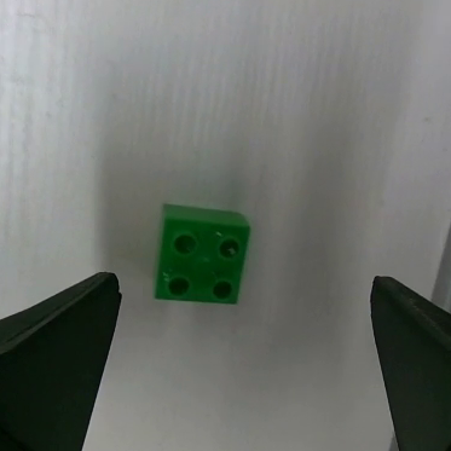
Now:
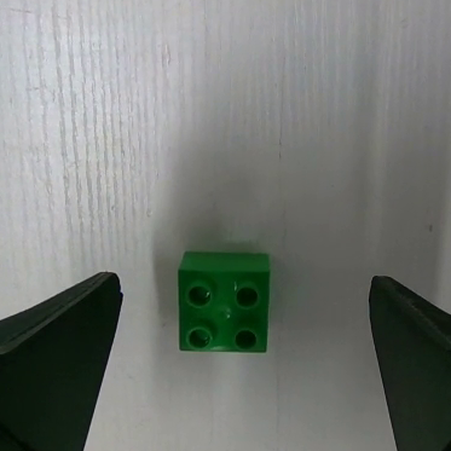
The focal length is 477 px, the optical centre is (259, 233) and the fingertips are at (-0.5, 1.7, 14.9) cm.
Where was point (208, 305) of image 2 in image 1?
[191, 255]
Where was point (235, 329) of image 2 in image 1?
[213, 279]
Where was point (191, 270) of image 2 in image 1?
[178, 219]
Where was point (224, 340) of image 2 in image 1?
[202, 289]
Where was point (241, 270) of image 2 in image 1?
[224, 223]
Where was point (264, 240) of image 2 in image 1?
[241, 199]
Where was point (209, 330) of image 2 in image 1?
[189, 279]
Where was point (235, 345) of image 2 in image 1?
[212, 294]
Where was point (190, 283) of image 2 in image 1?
[176, 232]
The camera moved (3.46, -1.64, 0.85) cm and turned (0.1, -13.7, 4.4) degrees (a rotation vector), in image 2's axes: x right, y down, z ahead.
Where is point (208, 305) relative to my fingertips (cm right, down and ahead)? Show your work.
In image 1: (191, 255)
Lens distortion: small
Without the rotation = (191, 255) rotated by (-0.1, 13.7, -4.4) degrees = (307, 256)
Disparity in x = 307 - 208 = 99 px
Pixels from centre = 307 - 259 = 48 px
Depth = (focal length * move right - pixels from centre * move ahead) / disparity = (477 * 3.46 - 48 * 0.85) / 99 = (1650.42 - 40.8) / 99 = 1609.62 / 99 = 16.3 cm
Right of the camera = (x - centre x) * depth / focal length = (208 - 259) * 16.3 / 477 = -1.7 cm
Down from the camera = (y - centre y) * depth / focal length = (305 - 233) * 16.3 / 477 = 2.5 cm
Offset = (right, down, depth) - fingertips = (-1.7, 2.5, 16.3) - (-0.5, 1.7, 14.9) = (-1.2, 0.8, 1.4) cm
Is that point where the fingertips would close? maybe
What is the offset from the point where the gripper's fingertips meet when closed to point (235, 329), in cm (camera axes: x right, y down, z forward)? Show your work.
In image 1: (213, 279)
Lens distortion: small
Without the rotation = (213, 279) rotated by (-0.1, 13.7, -4.4) degrees = (331, 279)
Disparity in x = 331 - 235 = 96 px
Pixels from centre = 331 - 259 = 72 px
Depth = (focal length * move right - pixels from centre * move ahead) / disparity = (477 * 3.46 - 72 * 0.85) / 96 = (1650.42 - 61.2) / 96 = 1589.22 / 96 = 16.6 cm
Right of the camera = (x - centre x) * depth / focal length = (235 - 259) * 16.6 / 477 = -0.8 cm
Down from the camera = (y - centre y) * depth / focal length = (329 - 233) * 16.6 / 477 = 3.3 cm
Offset = (right, down, depth) - fingertips = (-0.8, 3.3, 16.6) - (-0.5, 1.7, 14.9) = (-0.3, 1.6, 1.7) cm
Is that point where the fingertips would close? no
